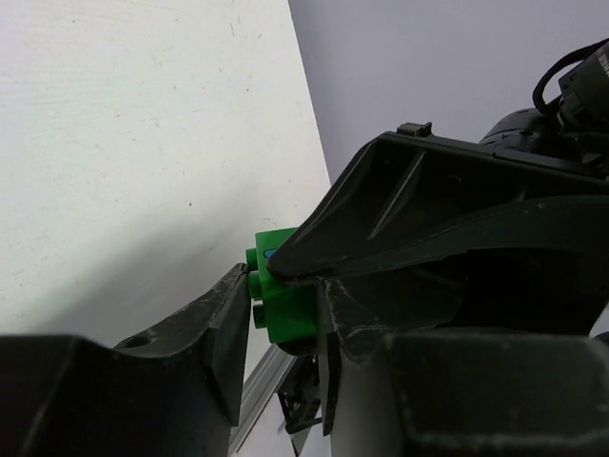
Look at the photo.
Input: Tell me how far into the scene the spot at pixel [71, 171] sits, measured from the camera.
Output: about 25.8 cm
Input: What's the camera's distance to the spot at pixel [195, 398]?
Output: about 8.2 cm
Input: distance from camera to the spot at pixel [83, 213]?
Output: about 26.3 cm
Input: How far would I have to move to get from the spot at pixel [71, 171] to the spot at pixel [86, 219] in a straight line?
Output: about 3.4 cm
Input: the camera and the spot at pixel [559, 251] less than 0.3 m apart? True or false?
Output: true
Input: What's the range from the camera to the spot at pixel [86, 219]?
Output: about 26.5 cm
